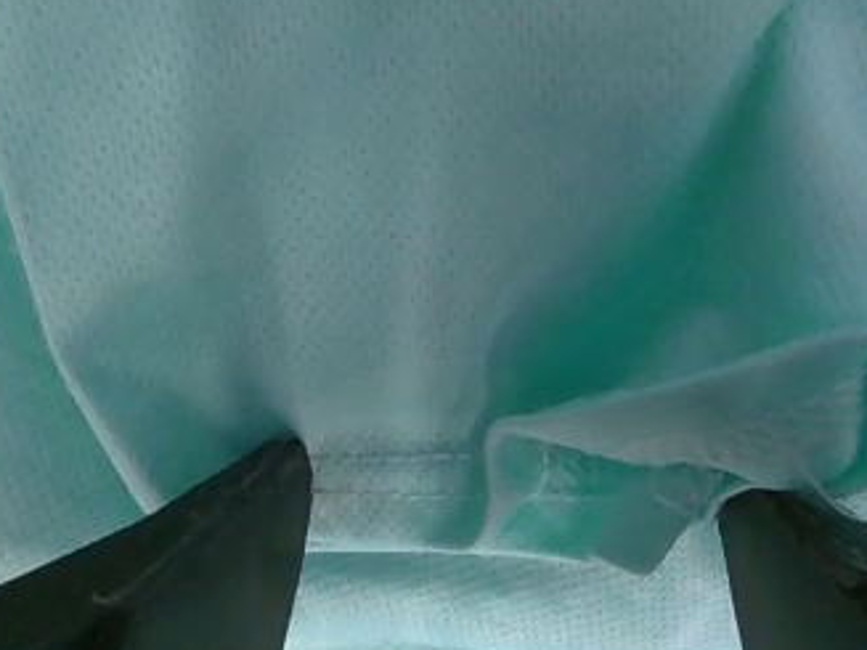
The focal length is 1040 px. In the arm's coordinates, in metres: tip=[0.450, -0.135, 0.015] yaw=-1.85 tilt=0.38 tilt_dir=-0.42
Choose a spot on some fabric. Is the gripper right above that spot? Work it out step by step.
Fabric: pixel (589, 110)
Spot straight below the gripper: (507, 467)
Error right in the image ≈ 0.009 m
Error up in the image ≈ 0.053 m
Image right, in the arm's axes = (cos(yaw), sin(yaw)) = (cos(-1.85), sin(-1.85)) = (-0.276, -0.961)
Image up, in the arm's axes = (-sin(yaw), cos(yaw)) = (0.961, -0.276)
Move = error right * image right + error up * image up = 0.009 * (-0.276, -0.961) + 0.053 * (0.961, -0.276) = (0.048, -0.023) m
Goal = tip + move = (0.450, -0.135) + (0.048, -0.023) = (0.498, -0.158) m
Length of the move = sqrt(0.048^2 + (-0.023)^2) = 0.053 m
Lined up (within 0.02 m)? 0.053 >= 0.02, so no
